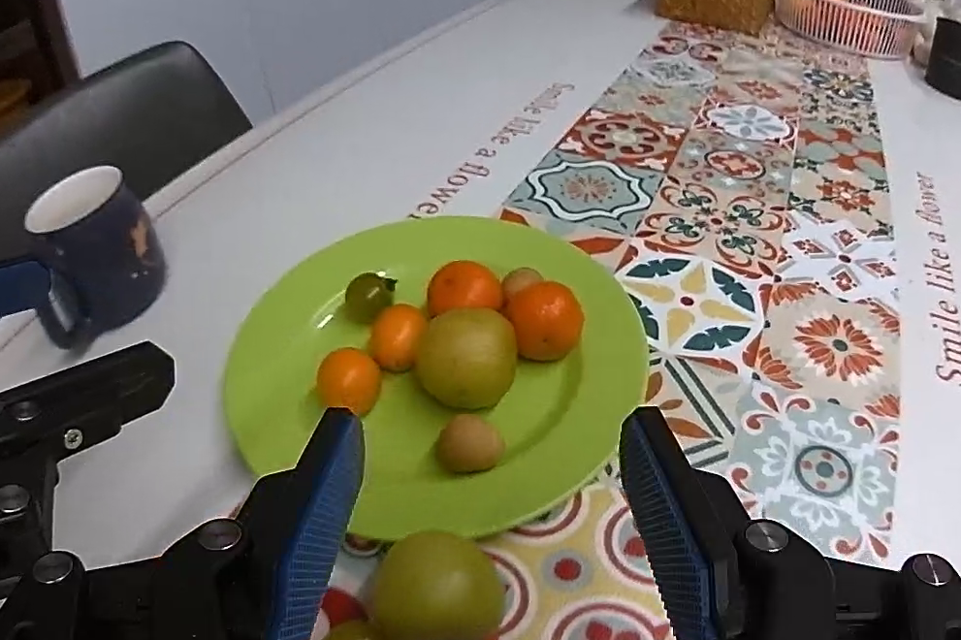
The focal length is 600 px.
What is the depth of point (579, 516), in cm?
24.2
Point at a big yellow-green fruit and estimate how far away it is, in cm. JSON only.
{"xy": [436, 592], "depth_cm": 17.8}
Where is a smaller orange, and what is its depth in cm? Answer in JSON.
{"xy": [345, 377], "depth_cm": 27.0}
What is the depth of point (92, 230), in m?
0.30
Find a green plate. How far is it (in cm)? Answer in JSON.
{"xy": [560, 416], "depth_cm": 27.4}
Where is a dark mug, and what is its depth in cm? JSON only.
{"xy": [92, 233], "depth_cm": 30.5}
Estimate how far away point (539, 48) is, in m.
0.69
